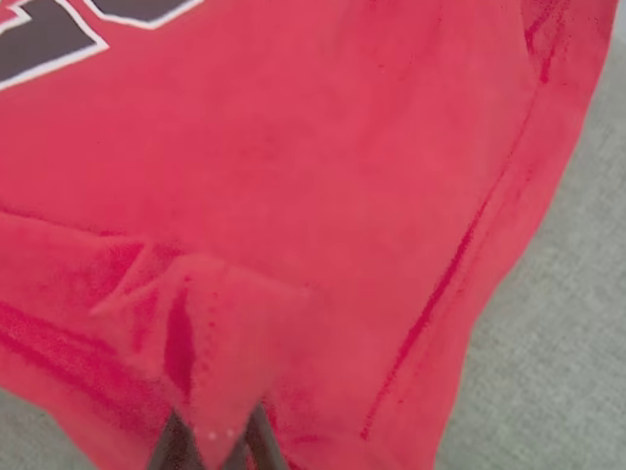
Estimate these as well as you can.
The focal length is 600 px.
[request] How far away from the viewer does the point at <464, 388> sit (mm)? Roughly is fine. Write numbers in words.
[reply] One hundred seventy-five millimetres.
[request] Is the point at <280, 171> less than 90 millimetres out from the lens?
[reply] No.
[request] What's the distance from my viewpoint to the point at <244, 106> (mm)? Roughly is fine. Write numbers in words.
[reply] One hundred seventy-two millimetres.
[request] does the camera sit more than 80 millimetres from the point at <499, 187>
[reply] Yes.
[request] What's the range from the camera to the point at <616, 389> (mm)? Roughly is fine. Write numbers in words.
[reply] One hundred eighty-eight millimetres.
